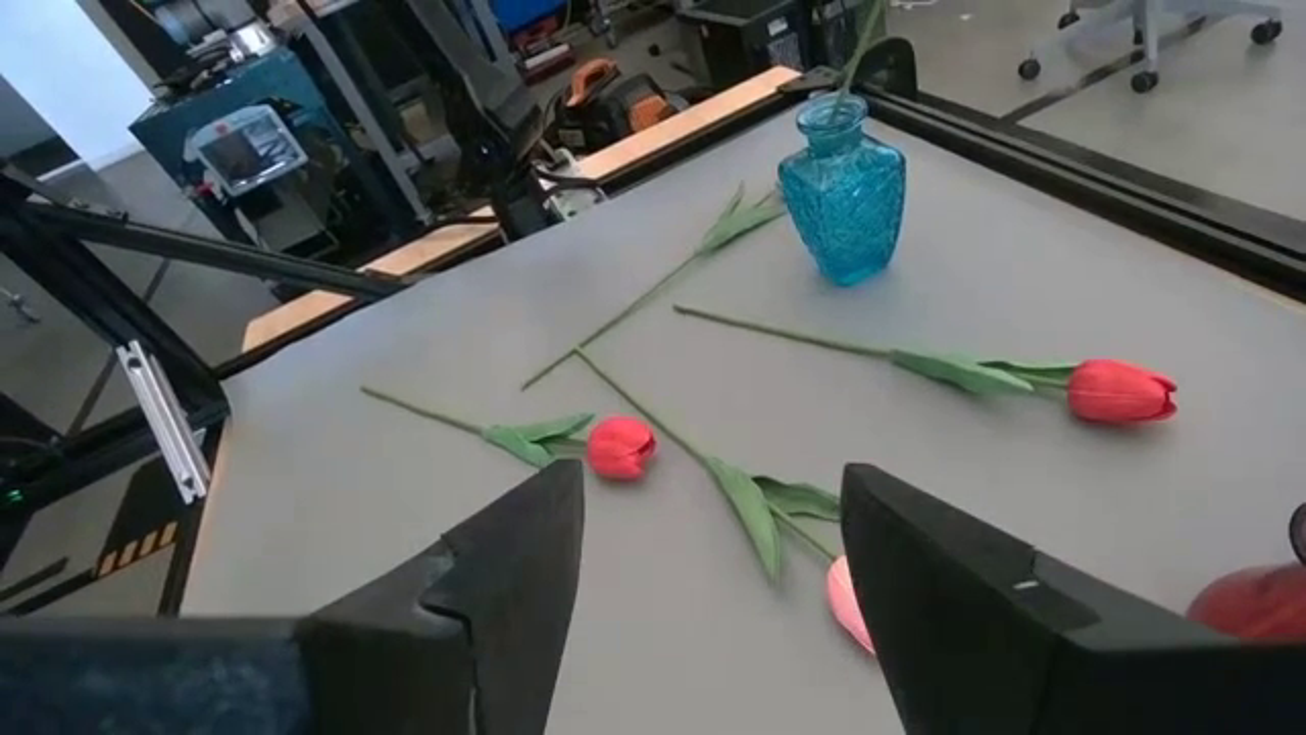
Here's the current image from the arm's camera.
(1) Which of the leaf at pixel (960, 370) or the thin stem at pixel (782, 517) has the larger y coordinate if y increases downward in the image?
Solution: The thin stem.
(2) In a left-to-right mirrored copy of this picture, which half holds the leaf: left or right?
Solution: Left.
(3) In top-left-origin pixel coordinates, is the y of the blue vase minus the y of the green stem at pixel (841, 346) negative or positive?
Solution: Negative.
